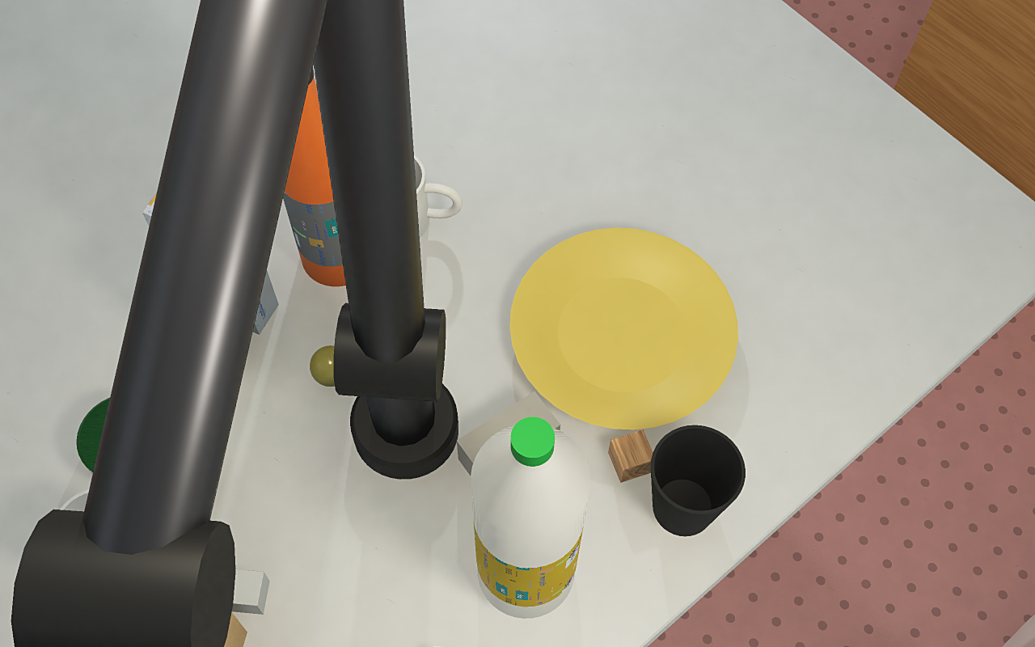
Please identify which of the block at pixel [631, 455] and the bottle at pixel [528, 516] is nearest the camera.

the bottle

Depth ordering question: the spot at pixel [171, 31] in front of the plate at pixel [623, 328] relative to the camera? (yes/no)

no

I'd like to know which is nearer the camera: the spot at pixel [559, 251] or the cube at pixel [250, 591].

the cube at pixel [250, 591]

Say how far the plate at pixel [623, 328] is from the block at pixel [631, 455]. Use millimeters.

149 mm

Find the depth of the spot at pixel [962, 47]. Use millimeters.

2018 mm

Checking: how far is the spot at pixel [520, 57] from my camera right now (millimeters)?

1365 mm

